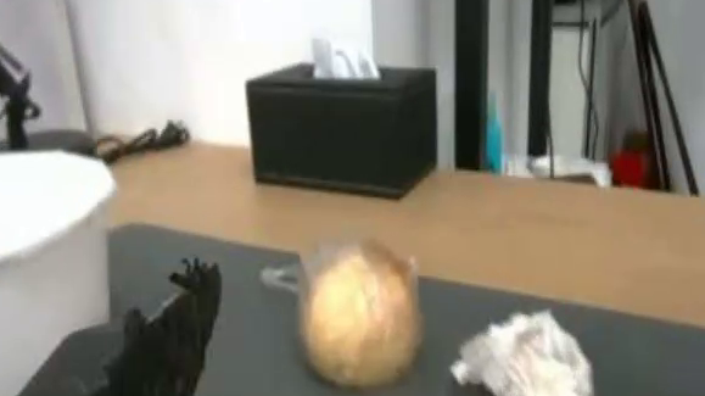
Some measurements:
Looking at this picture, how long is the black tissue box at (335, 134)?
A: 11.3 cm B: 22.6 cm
B
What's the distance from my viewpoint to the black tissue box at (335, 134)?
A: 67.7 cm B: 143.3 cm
A
